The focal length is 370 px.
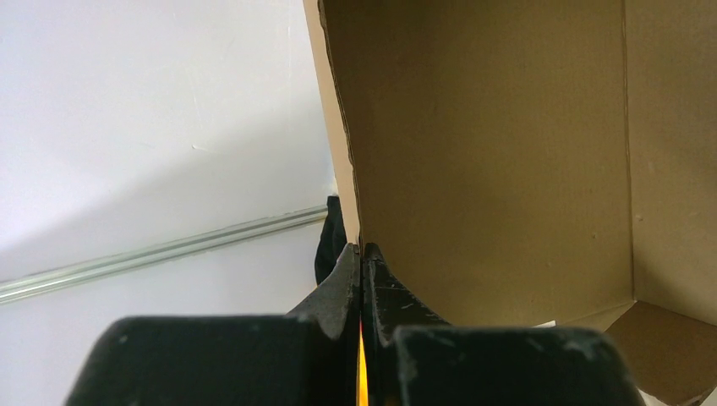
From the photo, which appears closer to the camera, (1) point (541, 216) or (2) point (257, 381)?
(2) point (257, 381)

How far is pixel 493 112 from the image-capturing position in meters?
0.198

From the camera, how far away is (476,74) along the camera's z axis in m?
0.191

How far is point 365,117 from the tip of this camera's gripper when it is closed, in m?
0.067

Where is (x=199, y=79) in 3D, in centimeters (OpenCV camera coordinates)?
(-24.1, -18.1, 52.8)

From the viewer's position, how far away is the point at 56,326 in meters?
0.669

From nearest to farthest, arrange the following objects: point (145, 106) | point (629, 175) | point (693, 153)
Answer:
point (693, 153)
point (629, 175)
point (145, 106)

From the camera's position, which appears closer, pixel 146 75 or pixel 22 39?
pixel 22 39

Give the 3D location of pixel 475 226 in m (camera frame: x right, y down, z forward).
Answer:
(0.063, 0.013, 0.206)

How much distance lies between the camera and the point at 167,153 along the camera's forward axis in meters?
0.609

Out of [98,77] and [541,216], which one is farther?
[98,77]

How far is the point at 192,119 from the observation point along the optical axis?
578mm

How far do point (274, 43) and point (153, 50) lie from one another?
160 millimetres

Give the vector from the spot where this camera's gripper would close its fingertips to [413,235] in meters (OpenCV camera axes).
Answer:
(0.026, -0.002, 0.046)

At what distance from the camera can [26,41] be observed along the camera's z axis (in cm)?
41.8

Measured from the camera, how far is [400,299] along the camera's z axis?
8.8 cm

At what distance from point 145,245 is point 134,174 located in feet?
0.685

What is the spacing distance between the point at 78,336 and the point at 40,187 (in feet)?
0.940

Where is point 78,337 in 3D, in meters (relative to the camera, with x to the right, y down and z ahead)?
(-0.526, 0.247, 0.663)

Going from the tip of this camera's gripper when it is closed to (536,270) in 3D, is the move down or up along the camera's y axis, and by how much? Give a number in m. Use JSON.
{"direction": "down", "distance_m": 0.021}

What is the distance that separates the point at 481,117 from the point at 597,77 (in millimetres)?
76

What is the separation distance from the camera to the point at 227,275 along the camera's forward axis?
0.780 metres

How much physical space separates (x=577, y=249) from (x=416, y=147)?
0.410 feet

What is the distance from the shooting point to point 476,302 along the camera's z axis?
8.42 inches

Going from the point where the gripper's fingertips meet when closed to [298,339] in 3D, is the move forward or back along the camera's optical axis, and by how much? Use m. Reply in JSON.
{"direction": "back", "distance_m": 0.117}

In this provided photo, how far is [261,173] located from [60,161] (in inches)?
12.39

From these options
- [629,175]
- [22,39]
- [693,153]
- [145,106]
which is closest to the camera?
[693,153]
